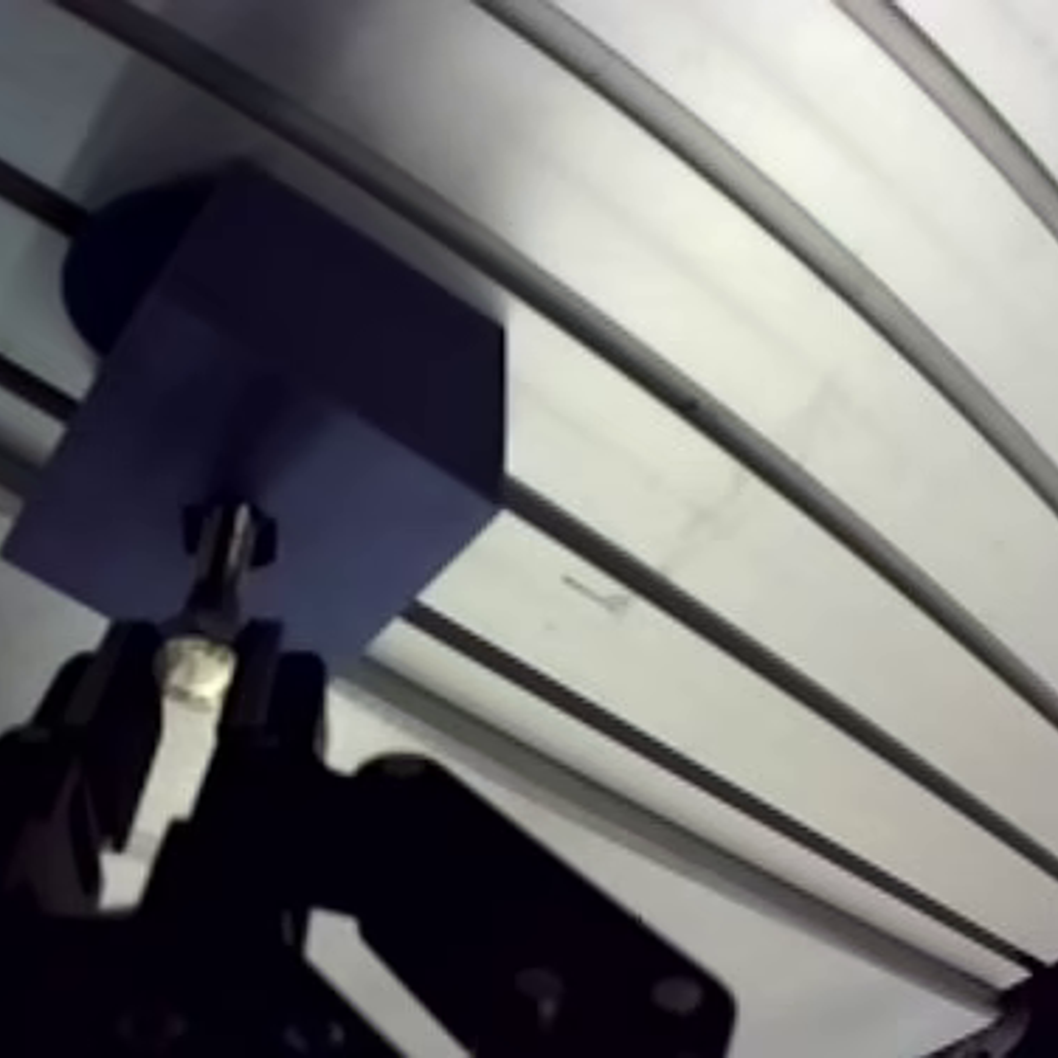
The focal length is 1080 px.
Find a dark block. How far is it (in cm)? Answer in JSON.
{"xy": [299, 392], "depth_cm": 18.4}
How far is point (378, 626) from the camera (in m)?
0.215
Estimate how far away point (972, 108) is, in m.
0.204
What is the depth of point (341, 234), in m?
0.228
